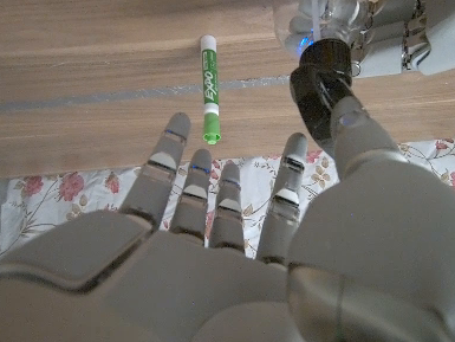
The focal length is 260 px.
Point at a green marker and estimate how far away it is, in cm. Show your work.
Location: (209, 91)
Edge pixels: (210, 36), (211, 144)
Apparent size = √((211 − 210)² + (144 − 36)²) = 108 px
Actual size ≈ 12.2 cm
Distance from the camera = focal length × actual size / apparent size = 260 × 12.2 / 108 = 29.4 cm
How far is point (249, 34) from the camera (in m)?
0.306
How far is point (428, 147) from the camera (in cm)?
64.7
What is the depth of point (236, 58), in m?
0.338
